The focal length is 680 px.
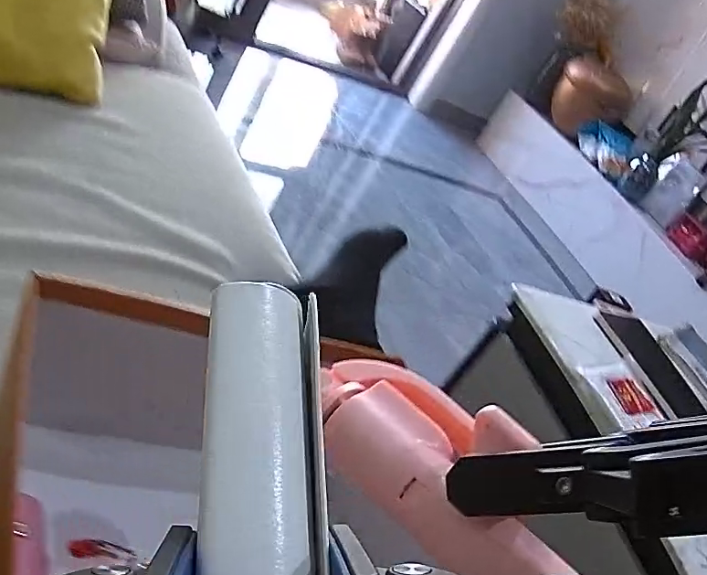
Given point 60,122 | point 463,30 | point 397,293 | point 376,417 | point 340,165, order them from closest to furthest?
point 376,417, point 60,122, point 397,293, point 340,165, point 463,30

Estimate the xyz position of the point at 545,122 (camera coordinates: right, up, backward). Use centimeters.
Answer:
(76.1, 65.8, -257.2)

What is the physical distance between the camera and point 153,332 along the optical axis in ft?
0.969

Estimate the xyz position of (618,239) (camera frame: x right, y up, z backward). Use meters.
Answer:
(0.925, 0.186, -2.255)

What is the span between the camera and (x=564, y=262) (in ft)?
7.721

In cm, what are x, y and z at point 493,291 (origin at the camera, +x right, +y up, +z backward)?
(40.3, -0.4, -193.6)

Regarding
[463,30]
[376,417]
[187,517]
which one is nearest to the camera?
[376,417]

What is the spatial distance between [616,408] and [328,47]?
2.616 metres

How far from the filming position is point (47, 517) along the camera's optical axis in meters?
0.296

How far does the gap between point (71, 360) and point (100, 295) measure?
0.042m

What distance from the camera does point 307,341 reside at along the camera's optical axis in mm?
182

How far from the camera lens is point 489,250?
2135mm

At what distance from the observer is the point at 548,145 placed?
2.560 metres

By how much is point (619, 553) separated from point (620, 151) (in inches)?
78.99

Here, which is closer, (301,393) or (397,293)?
(301,393)

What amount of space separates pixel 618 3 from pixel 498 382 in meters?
2.420

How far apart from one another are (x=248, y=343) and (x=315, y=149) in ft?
6.555

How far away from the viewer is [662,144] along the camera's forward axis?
7.674 feet

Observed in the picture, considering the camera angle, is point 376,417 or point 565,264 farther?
point 565,264

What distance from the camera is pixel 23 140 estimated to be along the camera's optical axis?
52.9 cm

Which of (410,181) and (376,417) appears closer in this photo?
(376,417)

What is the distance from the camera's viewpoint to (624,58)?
260.6 cm

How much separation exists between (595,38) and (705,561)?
2342 mm
